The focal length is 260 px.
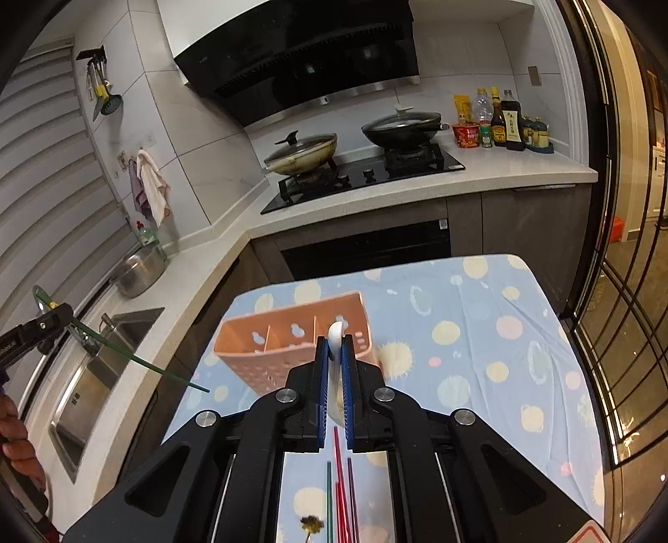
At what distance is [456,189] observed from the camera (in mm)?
676

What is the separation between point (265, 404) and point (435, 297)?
419mm

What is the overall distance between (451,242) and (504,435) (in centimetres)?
68.8

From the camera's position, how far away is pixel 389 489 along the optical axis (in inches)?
8.76

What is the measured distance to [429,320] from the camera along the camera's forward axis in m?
0.403

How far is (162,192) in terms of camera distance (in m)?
0.790

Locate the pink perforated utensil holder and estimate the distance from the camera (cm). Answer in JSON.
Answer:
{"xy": [292, 334], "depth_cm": 33.2}

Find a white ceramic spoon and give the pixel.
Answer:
(335, 334)

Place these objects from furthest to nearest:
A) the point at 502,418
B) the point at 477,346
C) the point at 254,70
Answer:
the point at 254,70 > the point at 477,346 > the point at 502,418

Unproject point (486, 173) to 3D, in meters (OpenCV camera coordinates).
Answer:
(0.471, -0.336, 0.662)

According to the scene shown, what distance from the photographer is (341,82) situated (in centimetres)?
90.1

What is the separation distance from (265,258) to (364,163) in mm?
597

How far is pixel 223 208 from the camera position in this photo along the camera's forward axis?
968 mm

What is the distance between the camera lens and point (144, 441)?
35.2 centimetres

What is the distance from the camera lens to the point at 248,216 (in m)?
0.986

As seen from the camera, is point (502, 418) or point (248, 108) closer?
point (502, 418)

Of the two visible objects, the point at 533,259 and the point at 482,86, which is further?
the point at 482,86

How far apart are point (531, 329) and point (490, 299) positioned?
3.76 inches

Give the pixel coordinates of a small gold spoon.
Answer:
(311,524)

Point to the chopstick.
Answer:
[138,359]

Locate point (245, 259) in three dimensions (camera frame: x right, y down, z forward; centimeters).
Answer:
(-31.2, -7.5, 85.9)

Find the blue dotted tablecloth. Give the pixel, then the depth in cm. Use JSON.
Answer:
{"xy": [459, 334], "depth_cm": 36.1}
